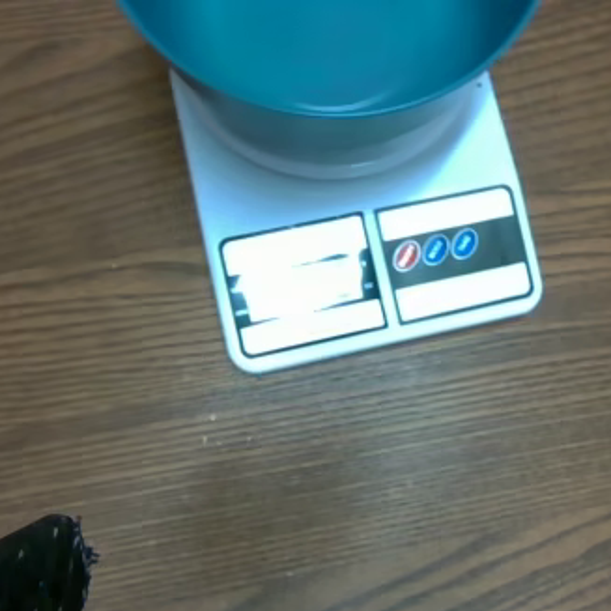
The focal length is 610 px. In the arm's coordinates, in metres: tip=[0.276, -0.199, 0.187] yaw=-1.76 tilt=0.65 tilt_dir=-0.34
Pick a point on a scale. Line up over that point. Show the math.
Scale: at (344, 307)
Where the gripper would land: (332, 485)
Error right in the image ~ 0.003 m
Error up in the image ~ 0.081 m
Image right, in the arm's axes = (cos(yaw), sin(yaw)) = (cos(-1.76), sin(-1.76)) = (-0.188, -0.982)
Image up, in the arm's axes = (-sin(yaw), cos(yaw)) = (0.982, -0.188)
Move = error right * image right + error up * image up = 0.003 * (-0.188, -0.982) + 0.081 * (0.982, -0.188) = (0.079, -0.018) m
New position = tip + move = (0.276, -0.199) + (0.079, -0.018) = (0.355, -0.217) m
Length of the move = sqrt(0.079**2 + (-0.018)**2) = 0.081 m
Lined up already (within 0.02 m)? 0.081 >= 0.02, so no
